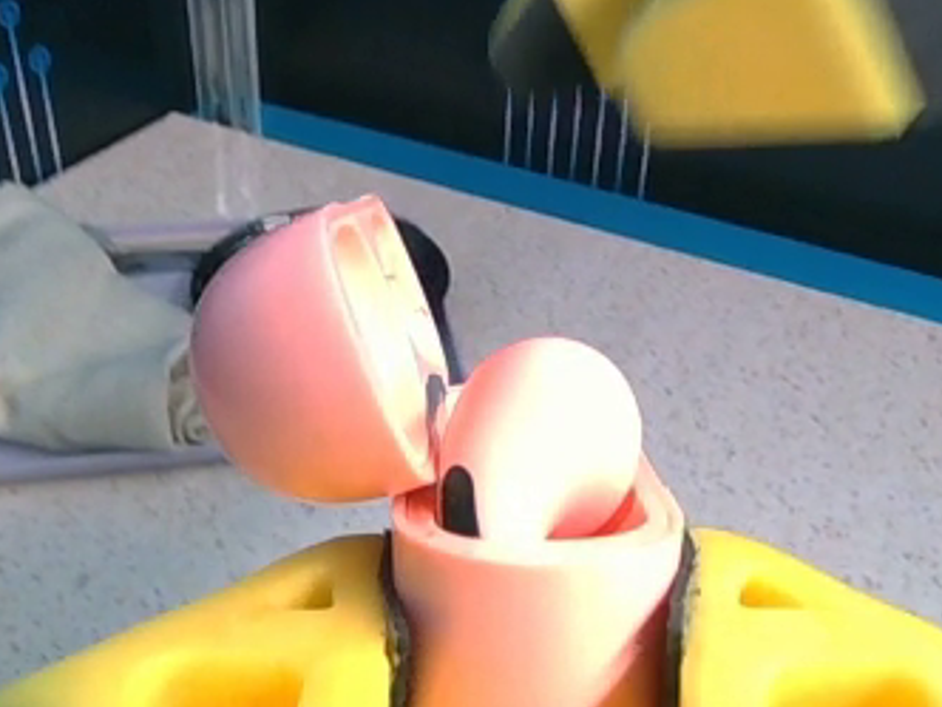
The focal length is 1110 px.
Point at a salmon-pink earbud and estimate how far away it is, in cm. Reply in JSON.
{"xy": [540, 427], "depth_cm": 7.8}
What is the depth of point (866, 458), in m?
0.57
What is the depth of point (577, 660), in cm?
7.2
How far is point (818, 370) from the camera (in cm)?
63.0
